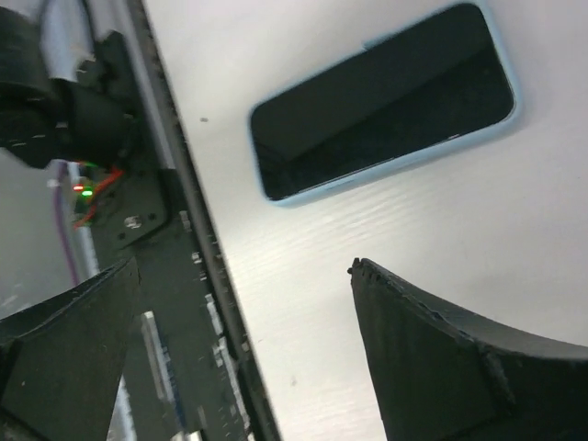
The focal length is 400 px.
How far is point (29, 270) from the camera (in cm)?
43.1
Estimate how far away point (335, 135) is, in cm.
23.7
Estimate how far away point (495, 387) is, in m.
0.062
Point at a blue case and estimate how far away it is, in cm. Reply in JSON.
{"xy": [403, 163], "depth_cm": 21.8}
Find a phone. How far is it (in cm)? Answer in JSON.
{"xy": [417, 98], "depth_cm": 21.2}
